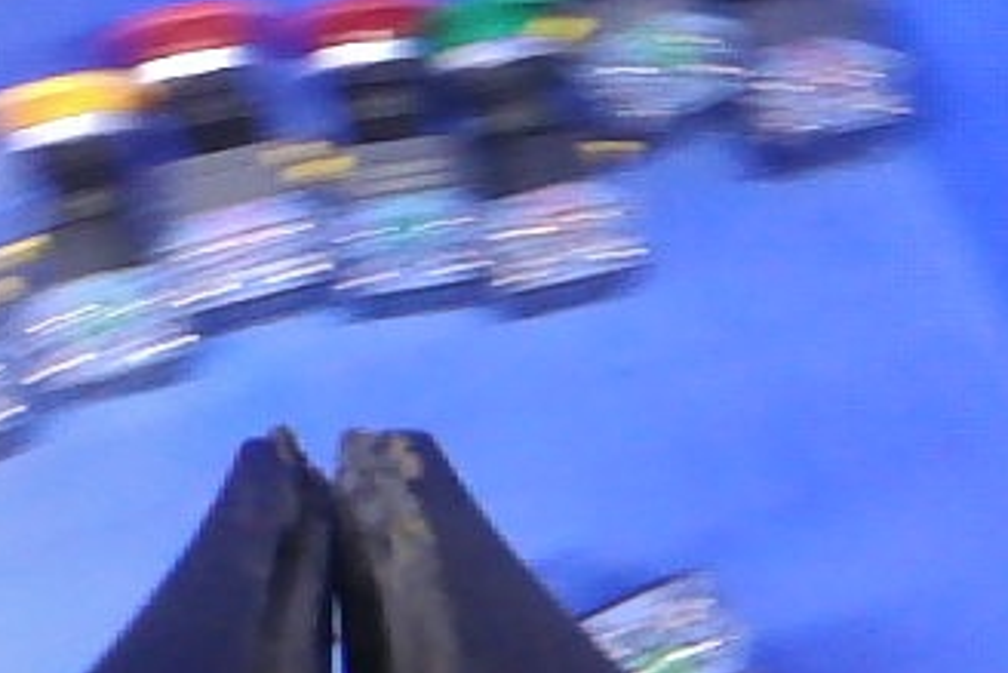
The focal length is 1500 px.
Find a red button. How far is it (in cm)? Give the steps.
Pixel: (198, 26)
Edges: (108, 42), (262, 16)
Span in the image = √((262 - 108)² + (42 - 16)²) = 156 px
True span ≈ 3.8 cm
Distance from the camera = focal length × true span / span in the image = 1500 × 3.8 / 156 = 36.5 cm
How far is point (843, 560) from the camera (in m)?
0.355
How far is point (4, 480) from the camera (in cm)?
36.1
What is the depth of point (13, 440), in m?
0.360
